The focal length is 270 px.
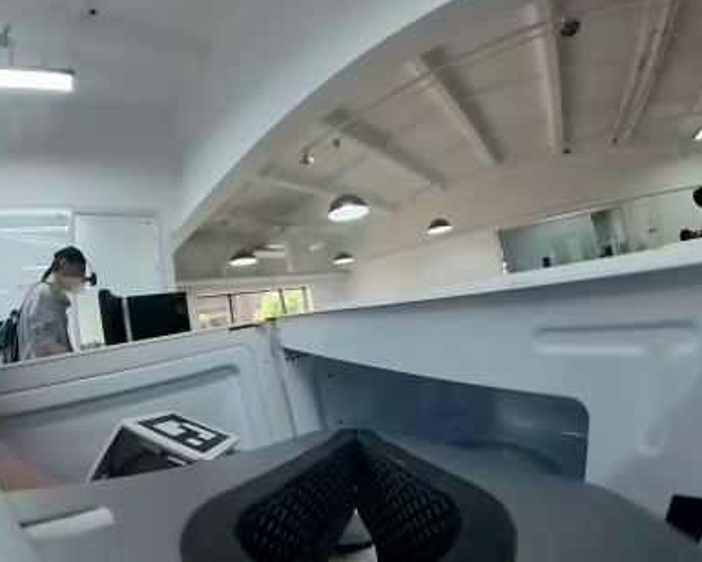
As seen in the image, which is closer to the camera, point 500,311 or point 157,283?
point 500,311

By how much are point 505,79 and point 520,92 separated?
0.34 metres

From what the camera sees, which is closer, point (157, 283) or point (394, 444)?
point (394, 444)

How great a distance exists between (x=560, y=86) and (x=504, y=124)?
1.00 m

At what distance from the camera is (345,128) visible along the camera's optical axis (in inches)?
127.07

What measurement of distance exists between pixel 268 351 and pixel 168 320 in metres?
1.41

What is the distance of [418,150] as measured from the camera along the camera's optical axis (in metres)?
4.06

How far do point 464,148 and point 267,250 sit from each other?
3752mm

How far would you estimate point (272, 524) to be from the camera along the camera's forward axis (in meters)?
0.06

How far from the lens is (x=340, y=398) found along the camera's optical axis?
32.8 cm

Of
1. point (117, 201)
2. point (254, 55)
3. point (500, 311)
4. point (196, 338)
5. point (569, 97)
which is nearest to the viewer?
point (500, 311)

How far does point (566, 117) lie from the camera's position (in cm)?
311.9

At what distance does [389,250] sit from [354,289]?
37.47 inches

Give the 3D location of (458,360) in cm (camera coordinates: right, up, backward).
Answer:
(3.9, -2.9, -9.3)

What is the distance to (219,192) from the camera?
7.066 feet

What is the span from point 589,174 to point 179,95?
5585 millimetres

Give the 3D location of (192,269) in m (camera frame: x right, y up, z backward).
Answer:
(-2.628, 0.205, -4.234)

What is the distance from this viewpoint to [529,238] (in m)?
3.96

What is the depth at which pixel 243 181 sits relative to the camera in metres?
2.05

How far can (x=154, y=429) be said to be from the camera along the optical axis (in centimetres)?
14.5

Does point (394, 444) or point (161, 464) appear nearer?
point (394, 444)

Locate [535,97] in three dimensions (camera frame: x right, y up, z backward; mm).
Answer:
(2455, 2488, -2900)

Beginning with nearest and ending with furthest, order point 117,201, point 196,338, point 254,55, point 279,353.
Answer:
point 196,338 < point 279,353 < point 254,55 < point 117,201
